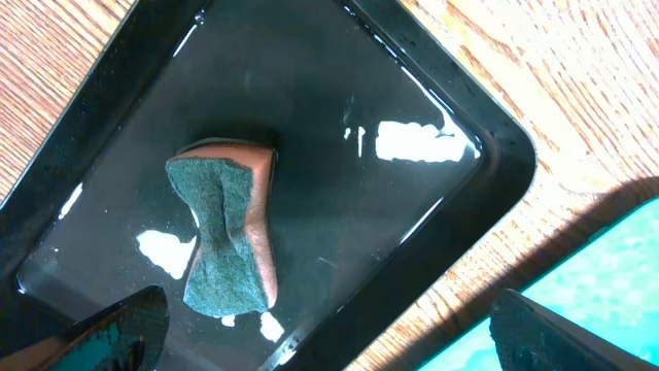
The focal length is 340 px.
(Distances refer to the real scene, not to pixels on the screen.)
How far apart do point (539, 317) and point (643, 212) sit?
0.633 feet

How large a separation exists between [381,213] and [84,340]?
0.160m

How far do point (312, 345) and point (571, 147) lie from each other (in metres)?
0.205

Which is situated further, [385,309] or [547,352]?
[385,309]

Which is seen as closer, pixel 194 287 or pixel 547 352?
pixel 547 352

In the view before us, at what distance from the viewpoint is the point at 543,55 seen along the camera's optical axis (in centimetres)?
18.7

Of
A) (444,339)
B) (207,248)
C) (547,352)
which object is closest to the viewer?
(547,352)

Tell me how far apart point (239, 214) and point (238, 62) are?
3.19 inches

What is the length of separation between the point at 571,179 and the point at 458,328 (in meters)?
0.123

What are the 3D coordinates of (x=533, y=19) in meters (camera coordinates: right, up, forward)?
(0.111, 0.092, 0.181)

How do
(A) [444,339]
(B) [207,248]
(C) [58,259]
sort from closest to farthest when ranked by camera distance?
(B) [207,248], (C) [58,259], (A) [444,339]

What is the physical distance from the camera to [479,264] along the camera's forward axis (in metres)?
0.221

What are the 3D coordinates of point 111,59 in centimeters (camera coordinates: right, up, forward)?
(-9.6, 5.6, 14.4)

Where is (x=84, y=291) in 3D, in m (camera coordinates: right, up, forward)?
(-0.156, -0.066, 0.209)

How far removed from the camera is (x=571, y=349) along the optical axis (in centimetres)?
6.5

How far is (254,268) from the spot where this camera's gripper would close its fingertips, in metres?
0.098

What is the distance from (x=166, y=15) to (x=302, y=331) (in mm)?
199

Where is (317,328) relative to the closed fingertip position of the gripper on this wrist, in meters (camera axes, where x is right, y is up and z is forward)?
(-0.008, -0.061, 0.128)

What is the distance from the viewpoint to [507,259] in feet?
0.724

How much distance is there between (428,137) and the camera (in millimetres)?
192

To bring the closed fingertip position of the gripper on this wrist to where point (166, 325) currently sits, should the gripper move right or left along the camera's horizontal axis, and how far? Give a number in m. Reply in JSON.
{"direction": "left", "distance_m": 0.046}

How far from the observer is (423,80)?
181 mm

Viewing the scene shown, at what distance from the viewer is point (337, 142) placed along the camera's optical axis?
191mm

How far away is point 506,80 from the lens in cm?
18.9

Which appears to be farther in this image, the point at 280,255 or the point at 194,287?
the point at 280,255

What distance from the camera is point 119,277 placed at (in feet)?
0.684

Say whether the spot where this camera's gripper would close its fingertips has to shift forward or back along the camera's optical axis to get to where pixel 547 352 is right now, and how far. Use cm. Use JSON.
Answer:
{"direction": "back", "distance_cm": 2.3}
